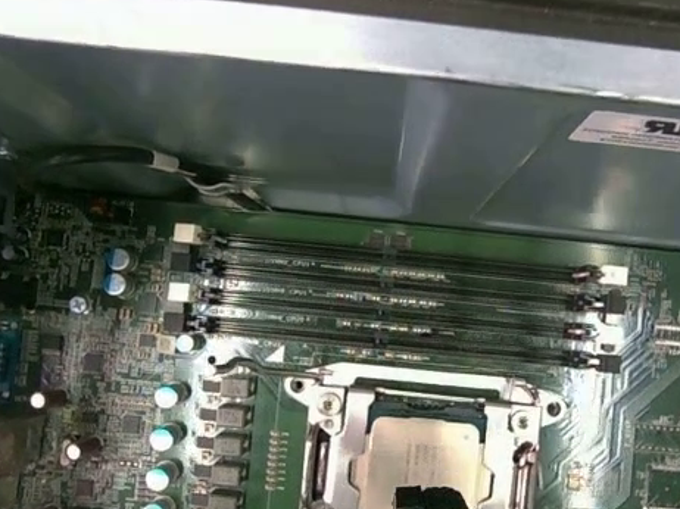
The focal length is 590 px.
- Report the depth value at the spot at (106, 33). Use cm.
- Roughly 7.1 centimeters.
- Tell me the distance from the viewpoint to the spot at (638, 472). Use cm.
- Roughly 20.2 centimeters.
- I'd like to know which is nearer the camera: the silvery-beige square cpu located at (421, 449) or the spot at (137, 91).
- The spot at (137, 91).
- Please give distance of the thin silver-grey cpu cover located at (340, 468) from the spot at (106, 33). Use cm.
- Roughly 16.7 centimeters.
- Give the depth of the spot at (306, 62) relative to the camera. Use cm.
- Roughly 6.9 centimeters.
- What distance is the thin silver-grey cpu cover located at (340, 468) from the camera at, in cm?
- Roughly 20.2 centimeters.
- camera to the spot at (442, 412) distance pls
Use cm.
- Roughly 20.3 centimeters.
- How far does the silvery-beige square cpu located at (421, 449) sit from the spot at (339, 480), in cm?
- Roughly 3.1 centimeters.
